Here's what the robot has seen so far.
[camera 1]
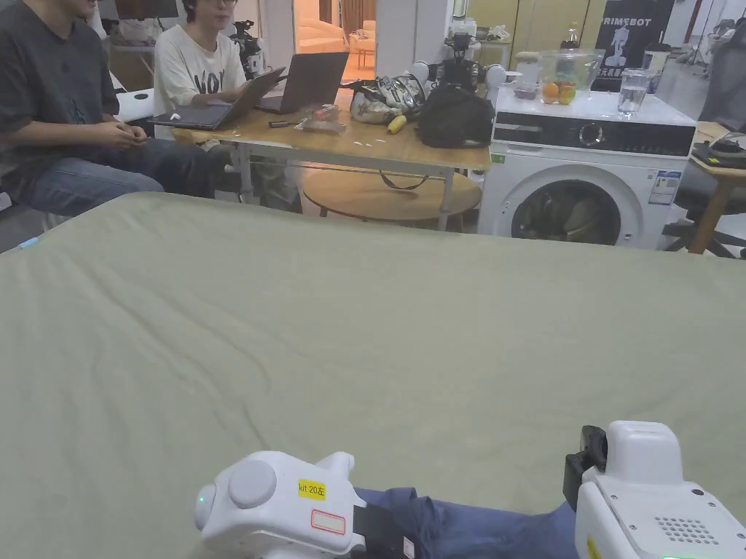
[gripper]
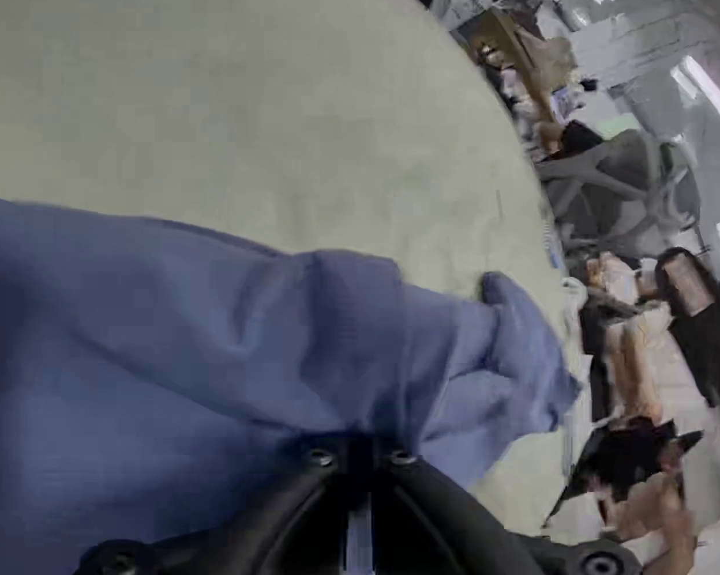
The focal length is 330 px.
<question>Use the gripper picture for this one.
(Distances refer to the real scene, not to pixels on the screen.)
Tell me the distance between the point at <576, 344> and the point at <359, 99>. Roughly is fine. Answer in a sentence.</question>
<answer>The point at <359, 99> lies at a distance from the point at <576, 344> of about 78 centimeters.</answer>
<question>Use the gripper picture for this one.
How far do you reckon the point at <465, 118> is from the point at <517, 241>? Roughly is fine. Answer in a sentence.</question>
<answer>The point at <517, 241> lies at a distance from the point at <465, 118> of about 20 centimeters.</answer>
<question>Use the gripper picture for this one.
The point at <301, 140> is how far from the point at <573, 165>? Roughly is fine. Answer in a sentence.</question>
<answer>The Euclidean distance from the point at <573, 165> to the point at <301, 140> measures 114 centimeters.</answer>
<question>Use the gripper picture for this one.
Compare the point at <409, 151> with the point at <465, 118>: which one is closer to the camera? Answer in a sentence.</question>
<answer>Of the point at <409, 151> and the point at <465, 118>, nearest the camera position is the point at <409, 151>.</answer>
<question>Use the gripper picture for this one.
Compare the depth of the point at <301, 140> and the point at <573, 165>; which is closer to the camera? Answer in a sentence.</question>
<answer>In the comparison between the point at <301, 140> and the point at <573, 165>, the closer to the camera is the point at <301, 140>.</answer>
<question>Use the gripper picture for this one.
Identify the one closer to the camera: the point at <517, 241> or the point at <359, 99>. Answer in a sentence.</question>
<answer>Checking the point at <517, 241> against the point at <359, 99>, the one with less depth is the point at <359, 99>.</answer>
